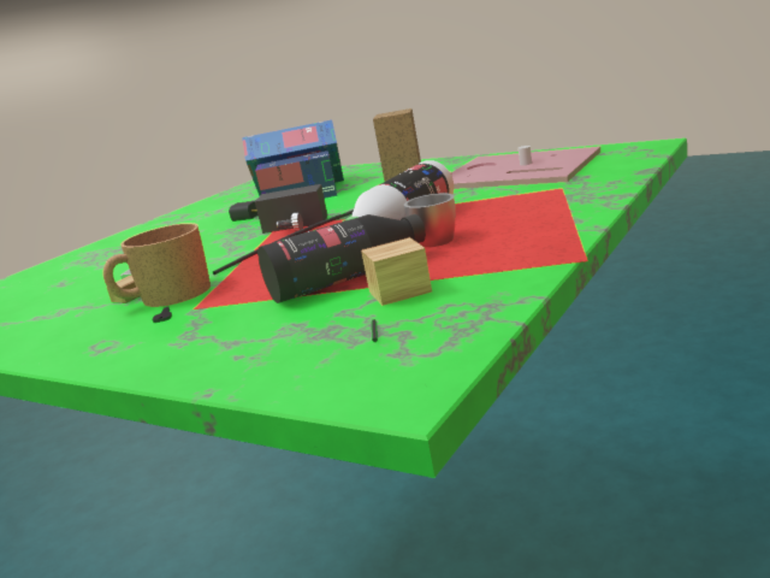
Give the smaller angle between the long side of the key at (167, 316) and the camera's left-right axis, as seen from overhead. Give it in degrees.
85
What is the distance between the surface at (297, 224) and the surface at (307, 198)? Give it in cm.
4.2
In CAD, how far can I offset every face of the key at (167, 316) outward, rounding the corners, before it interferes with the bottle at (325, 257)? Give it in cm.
9.7
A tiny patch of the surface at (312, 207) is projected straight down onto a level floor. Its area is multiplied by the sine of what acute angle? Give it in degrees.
0
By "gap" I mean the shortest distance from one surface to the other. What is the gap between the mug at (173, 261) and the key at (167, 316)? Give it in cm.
1.2
